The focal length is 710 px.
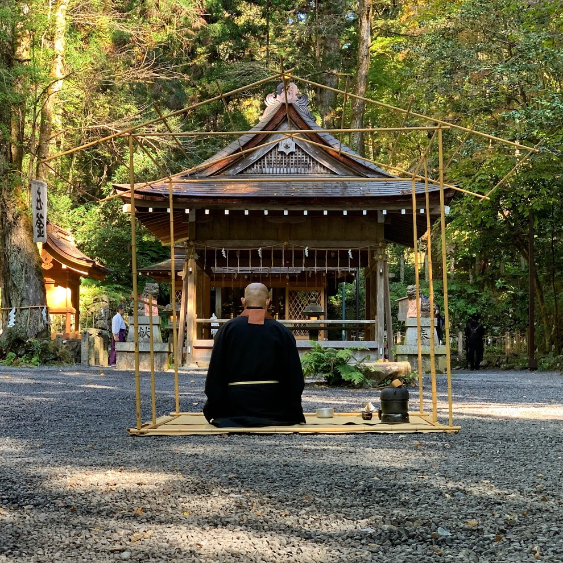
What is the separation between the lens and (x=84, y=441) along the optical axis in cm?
584

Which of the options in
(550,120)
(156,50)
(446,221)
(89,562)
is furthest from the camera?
(156,50)

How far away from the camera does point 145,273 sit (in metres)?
23.4

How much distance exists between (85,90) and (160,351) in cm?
732

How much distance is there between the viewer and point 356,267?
16562 mm

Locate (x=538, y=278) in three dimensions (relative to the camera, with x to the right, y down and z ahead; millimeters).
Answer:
(8164, -81, 22484)

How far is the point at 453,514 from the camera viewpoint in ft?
11.2

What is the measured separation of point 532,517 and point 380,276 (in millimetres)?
11881

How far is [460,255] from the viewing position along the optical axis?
2672 cm

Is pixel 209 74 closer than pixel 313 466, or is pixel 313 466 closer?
pixel 313 466

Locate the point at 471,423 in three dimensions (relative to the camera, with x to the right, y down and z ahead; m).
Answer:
(1.90, 1.42, 7.09)

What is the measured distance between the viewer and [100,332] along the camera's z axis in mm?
19609

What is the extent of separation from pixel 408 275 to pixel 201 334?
19446 mm

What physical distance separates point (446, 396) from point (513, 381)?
169 inches

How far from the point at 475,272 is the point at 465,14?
46.5 feet

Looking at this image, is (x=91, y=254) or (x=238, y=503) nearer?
(x=238, y=503)

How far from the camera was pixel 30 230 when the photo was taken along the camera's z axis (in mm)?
17844

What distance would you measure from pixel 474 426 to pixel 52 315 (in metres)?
19.0

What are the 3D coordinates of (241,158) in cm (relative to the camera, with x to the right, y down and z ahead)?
(-90, -277, 1593)

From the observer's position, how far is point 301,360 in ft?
39.1

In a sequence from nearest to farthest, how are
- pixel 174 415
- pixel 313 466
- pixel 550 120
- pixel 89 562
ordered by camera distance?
pixel 89 562 < pixel 313 466 < pixel 174 415 < pixel 550 120

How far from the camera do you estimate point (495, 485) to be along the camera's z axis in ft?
13.4
